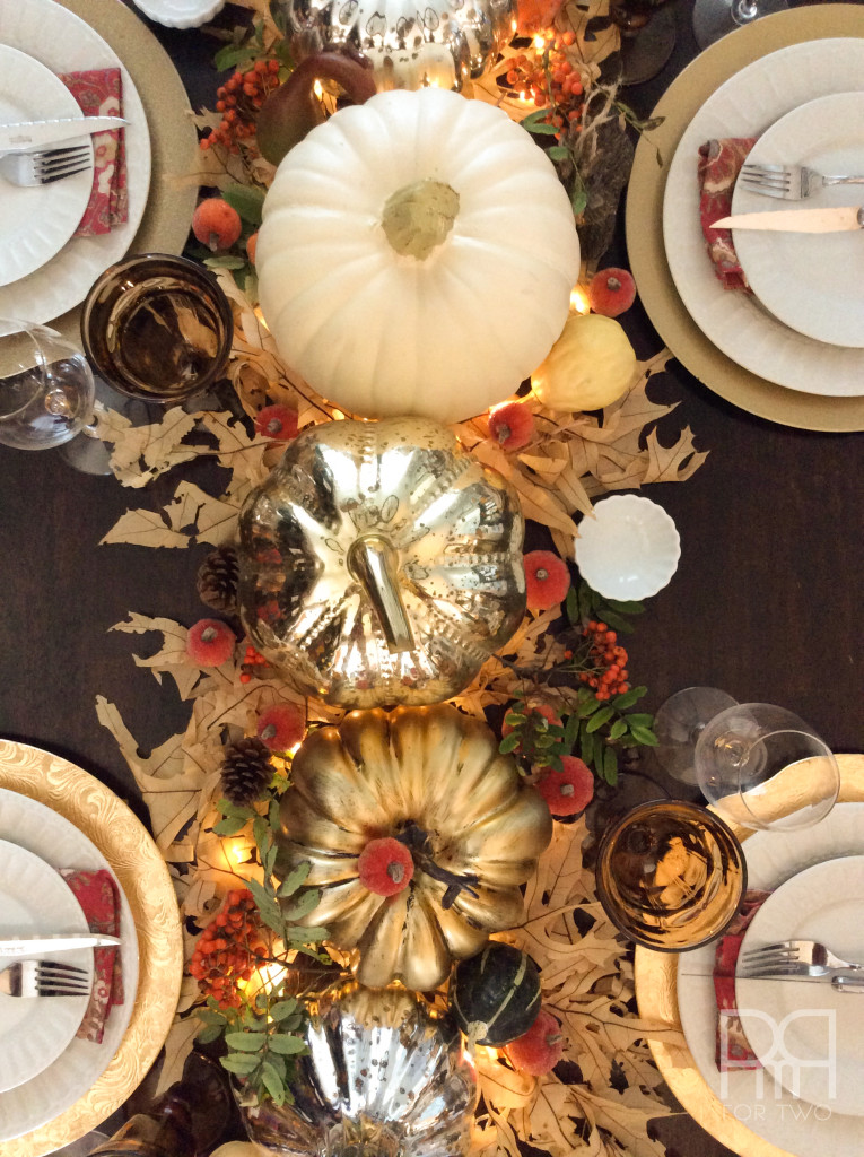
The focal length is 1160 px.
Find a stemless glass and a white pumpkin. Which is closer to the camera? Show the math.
Stemless glass: at (157, 328), depth ≈ 83.6 cm
White pumpkin: at (416, 257), depth ≈ 71.1 cm
Depths: 71.1 < 83.6
Closer: white pumpkin
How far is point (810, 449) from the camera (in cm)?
89.9
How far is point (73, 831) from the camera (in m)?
0.864
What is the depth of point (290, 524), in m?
0.764
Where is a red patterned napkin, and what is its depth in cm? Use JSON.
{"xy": [725, 991], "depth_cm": 85.4}
